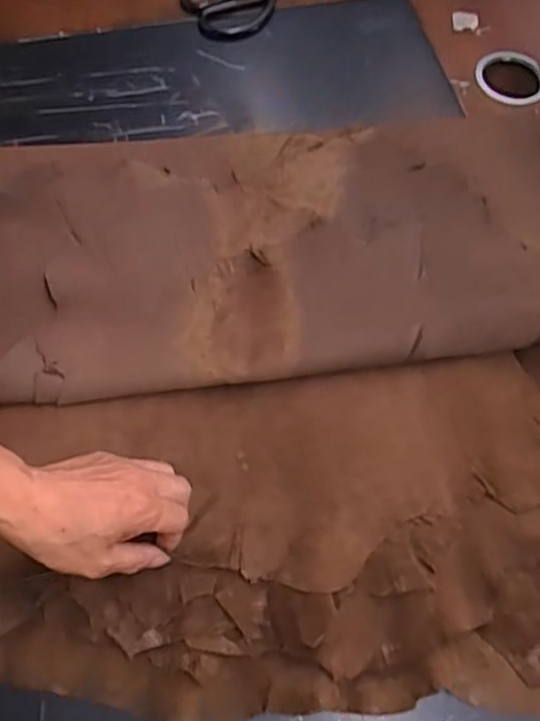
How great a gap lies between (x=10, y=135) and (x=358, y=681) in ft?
2.170

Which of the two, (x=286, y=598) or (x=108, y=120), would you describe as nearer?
(x=286, y=598)

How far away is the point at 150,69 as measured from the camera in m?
0.784

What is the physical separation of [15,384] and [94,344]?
0.243 feet

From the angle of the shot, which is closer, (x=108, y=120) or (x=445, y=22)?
(x=108, y=120)

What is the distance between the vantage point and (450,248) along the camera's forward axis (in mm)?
607

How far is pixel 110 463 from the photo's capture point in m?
0.451

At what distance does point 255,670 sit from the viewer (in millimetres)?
476

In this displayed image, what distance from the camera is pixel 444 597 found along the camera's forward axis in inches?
19.45

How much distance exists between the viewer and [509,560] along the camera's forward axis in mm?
517

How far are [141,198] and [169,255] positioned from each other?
7.1cm

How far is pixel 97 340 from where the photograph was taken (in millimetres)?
563

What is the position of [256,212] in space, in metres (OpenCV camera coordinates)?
(-0.013, -0.144, 0.616)

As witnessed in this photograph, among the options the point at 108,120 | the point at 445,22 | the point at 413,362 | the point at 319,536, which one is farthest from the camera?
the point at 445,22

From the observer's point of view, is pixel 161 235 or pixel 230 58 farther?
pixel 230 58

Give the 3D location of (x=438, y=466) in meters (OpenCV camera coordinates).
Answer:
(0.144, 0.091, 0.539)

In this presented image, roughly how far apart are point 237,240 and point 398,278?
0.518 feet

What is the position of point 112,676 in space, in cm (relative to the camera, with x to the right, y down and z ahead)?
(-11.8, 23.6, 47.4)

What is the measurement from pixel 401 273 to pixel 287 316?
11.7 centimetres

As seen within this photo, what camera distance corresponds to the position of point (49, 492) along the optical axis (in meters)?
0.414

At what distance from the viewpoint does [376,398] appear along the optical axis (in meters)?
0.562

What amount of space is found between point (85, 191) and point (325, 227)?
0.234 metres

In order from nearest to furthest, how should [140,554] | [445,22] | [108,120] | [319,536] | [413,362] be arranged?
[140,554] → [319,536] → [413,362] → [108,120] → [445,22]
